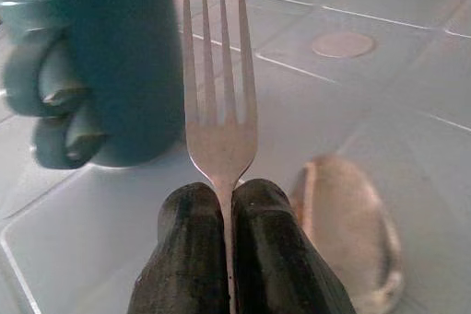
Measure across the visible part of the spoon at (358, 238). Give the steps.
True size ~ 5.5 cm
Endpoints: (308, 162), (398, 298)
Size in the image = sqrt((398 - 308)**2 + (298 - 162)**2) = 163 px
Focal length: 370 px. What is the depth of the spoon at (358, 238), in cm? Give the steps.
Depth = focal length * true size / size in the image = 370 * 5.5 / 163 = 12.5 cm
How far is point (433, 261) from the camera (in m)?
0.13
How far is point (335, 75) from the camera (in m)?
0.24
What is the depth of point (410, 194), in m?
0.15
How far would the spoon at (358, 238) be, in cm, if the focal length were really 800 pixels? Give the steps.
Depth = focal length * true size / size in the image = 800 * 5.5 / 163 = 27.0 cm
